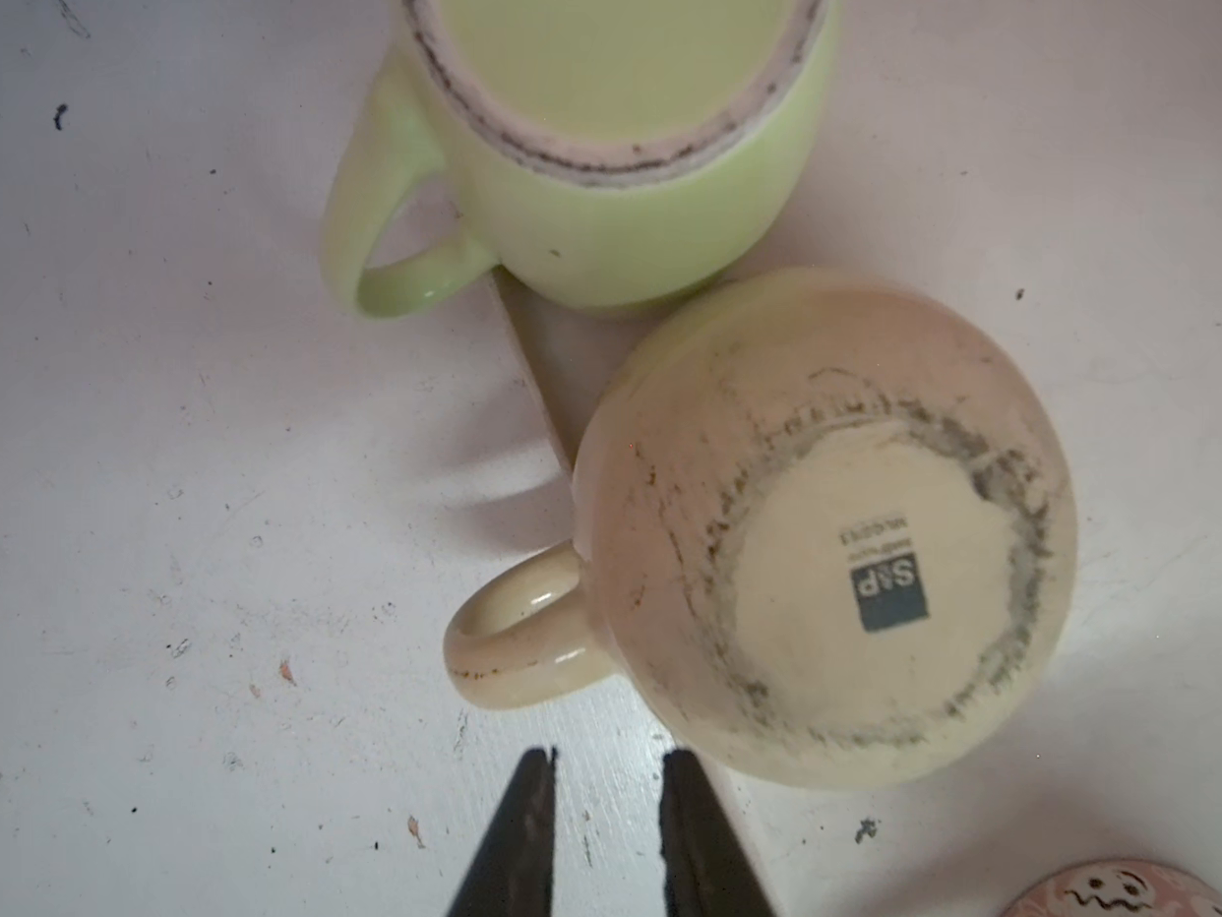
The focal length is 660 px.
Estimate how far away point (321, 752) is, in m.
0.214
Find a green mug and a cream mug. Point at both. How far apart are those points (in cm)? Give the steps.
Green mug: at (619, 41), depth ≈ 8.7 cm
Cream mug: at (831, 535), depth ≈ 10.6 cm
Difference in the image plane ≈ 7.3 cm
Depth difference = 10.6 - 8.7 = 1.9 cm
Total distance = √(difference in the image plane² + depth difference²) = √(7.3² + 1.9²) = 7.5 cm
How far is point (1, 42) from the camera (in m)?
0.196
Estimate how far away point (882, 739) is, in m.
0.108
